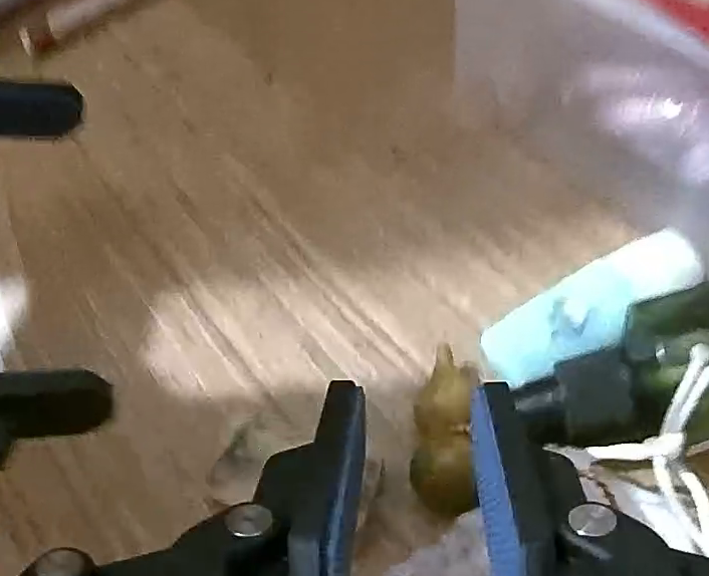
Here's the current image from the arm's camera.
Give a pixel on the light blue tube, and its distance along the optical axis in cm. (581, 310), 15.9 centimetres
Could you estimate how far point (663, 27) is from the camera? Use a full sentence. The camera sees point (663, 27) at a depth of 13.0 centimetres.
